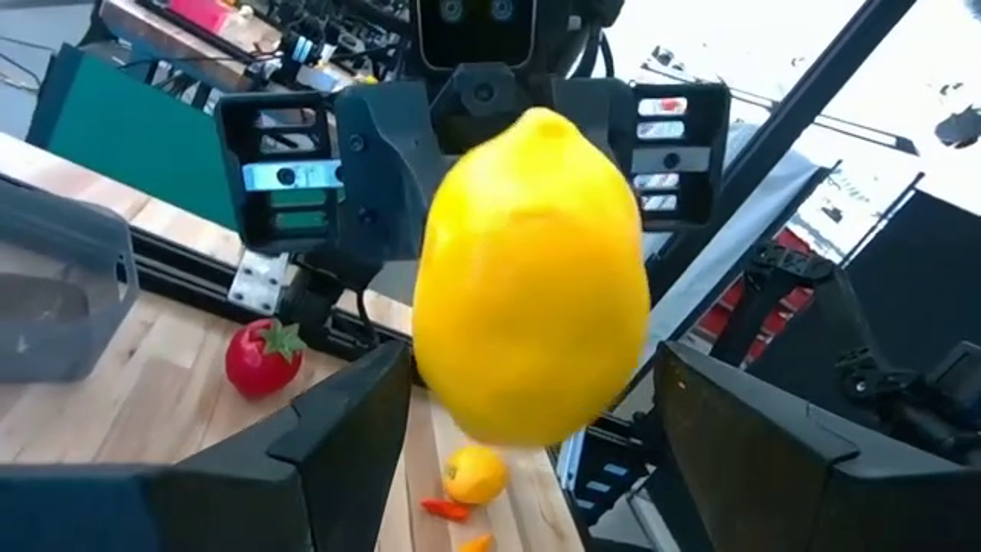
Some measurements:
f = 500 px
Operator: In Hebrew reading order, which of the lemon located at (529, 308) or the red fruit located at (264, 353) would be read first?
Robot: the lemon
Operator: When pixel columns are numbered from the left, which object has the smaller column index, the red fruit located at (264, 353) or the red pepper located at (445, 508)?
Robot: the red fruit
